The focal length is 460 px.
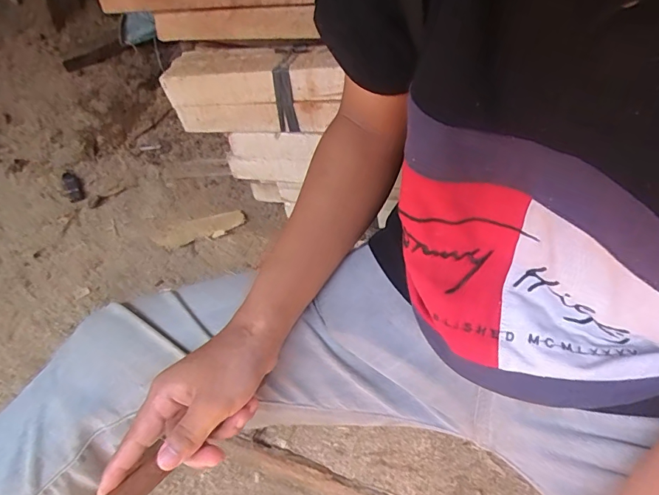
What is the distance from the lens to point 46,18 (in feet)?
4.156

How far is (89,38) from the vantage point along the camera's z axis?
1296mm

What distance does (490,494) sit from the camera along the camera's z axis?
0.483 m

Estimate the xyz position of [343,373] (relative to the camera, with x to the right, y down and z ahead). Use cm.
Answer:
(1.3, 10.8, 39.3)

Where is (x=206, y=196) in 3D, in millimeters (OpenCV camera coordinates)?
(-215, -89, 829)

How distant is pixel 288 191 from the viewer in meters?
0.663

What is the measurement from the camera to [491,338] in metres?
0.298

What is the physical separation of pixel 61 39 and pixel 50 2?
111mm

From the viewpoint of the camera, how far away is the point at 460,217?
0.292m

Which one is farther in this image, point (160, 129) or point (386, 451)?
point (160, 129)

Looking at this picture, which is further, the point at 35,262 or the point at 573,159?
the point at 35,262

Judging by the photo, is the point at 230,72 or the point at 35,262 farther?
the point at 35,262

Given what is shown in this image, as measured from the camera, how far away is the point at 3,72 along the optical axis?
122.9cm

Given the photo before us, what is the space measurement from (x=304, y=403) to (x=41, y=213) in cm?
67.5

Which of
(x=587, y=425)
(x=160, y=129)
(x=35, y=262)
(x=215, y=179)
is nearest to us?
(x=587, y=425)

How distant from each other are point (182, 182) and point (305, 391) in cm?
58.4

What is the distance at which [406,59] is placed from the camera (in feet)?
1.033

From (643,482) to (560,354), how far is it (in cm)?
8.0

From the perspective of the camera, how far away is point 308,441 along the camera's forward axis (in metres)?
0.548

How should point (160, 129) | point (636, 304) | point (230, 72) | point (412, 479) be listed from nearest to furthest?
point (636, 304) → point (412, 479) → point (230, 72) → point (160, 129)

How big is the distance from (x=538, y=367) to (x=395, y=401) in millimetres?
143

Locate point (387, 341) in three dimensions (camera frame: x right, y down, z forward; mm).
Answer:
(48, 77, 371)

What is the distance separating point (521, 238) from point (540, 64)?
4.21 inches
